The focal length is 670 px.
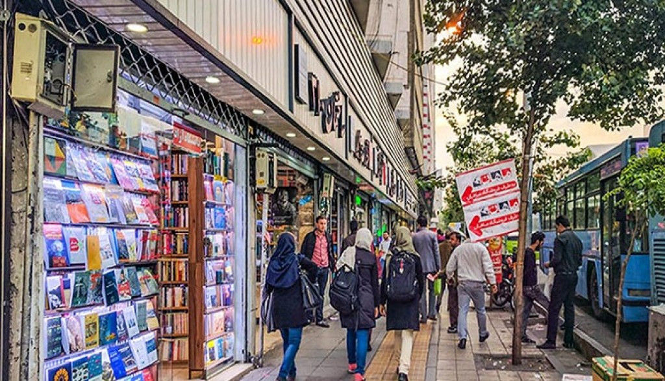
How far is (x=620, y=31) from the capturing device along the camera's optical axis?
8.27m

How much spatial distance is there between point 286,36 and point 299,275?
334 centimetres

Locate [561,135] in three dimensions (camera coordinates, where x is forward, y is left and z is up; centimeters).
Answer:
(1800, -611, 146)

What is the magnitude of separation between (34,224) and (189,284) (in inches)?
143

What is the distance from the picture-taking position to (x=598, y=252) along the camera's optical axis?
13.4m

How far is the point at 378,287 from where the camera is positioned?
7.82 m

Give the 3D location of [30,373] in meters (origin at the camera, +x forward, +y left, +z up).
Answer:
(3.86, 1.73, -1.05)

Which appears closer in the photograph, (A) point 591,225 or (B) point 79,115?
(B) point 79,115

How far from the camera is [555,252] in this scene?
10.1m

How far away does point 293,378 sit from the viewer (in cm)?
779

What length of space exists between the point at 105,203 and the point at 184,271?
2.70 m

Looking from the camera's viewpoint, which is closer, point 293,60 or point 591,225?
point 293,60

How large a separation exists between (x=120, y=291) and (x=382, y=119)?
1902 centimetres

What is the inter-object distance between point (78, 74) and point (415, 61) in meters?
7.18

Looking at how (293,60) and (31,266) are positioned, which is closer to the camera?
(31,266)

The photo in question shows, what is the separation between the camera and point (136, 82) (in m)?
5.42

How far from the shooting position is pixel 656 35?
848 cm

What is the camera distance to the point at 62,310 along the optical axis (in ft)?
14.3

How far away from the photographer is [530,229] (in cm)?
1967

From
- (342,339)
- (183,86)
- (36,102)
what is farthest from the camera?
(342,339)

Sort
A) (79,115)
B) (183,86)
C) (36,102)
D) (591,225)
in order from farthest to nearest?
(591,225)
(183,86)
(79,115)
(36,102)

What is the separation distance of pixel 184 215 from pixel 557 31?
16.3 feet

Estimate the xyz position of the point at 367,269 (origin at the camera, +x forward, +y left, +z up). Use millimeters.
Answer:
(7648, -401, -898)
